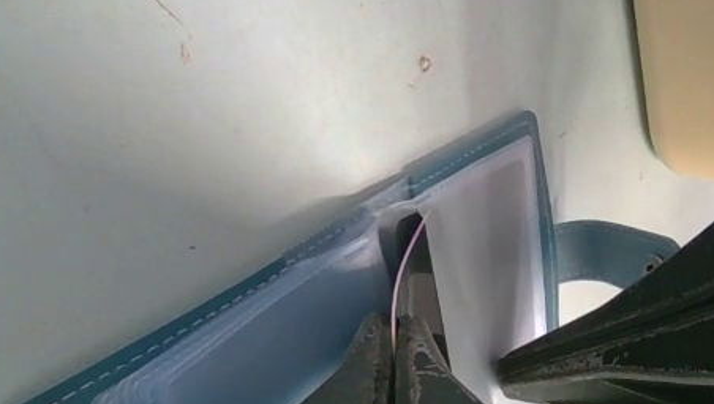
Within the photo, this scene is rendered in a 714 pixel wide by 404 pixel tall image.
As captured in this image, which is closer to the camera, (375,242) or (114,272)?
(114,272)

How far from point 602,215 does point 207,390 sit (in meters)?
0.171

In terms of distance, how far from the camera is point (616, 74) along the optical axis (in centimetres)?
24.2

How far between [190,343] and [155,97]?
45 mm

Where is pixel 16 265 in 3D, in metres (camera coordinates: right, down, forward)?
(-0.052, 0.010, 0.107)

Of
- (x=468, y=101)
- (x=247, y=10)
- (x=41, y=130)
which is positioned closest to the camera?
(x=41, y=130)

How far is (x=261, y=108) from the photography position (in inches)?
5.32

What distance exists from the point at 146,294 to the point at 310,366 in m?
0.043

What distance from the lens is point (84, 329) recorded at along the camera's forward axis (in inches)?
4.54

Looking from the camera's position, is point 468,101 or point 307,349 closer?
point 307,349

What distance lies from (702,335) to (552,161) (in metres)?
0.089

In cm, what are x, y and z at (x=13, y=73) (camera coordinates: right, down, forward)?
(-5.0, -1.9, 10.4)

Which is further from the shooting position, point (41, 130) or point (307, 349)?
point (307, 349)

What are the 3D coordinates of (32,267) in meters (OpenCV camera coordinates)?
(-0.050, 0.010, 0.108)

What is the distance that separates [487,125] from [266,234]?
79 mm

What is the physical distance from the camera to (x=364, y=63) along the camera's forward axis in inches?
6.03

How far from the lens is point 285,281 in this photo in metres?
0.142

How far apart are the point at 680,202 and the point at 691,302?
180 mm

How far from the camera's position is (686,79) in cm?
23.1

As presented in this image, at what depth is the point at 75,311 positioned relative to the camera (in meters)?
0.114

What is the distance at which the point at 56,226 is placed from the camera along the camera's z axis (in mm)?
110

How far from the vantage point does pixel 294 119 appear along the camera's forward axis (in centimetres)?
14.1

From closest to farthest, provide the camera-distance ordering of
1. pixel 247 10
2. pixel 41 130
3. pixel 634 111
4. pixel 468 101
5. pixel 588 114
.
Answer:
pixel 41 130 < pixel 247 10 < pixel 468 101 < pixel 588 114 < pixel 634 111
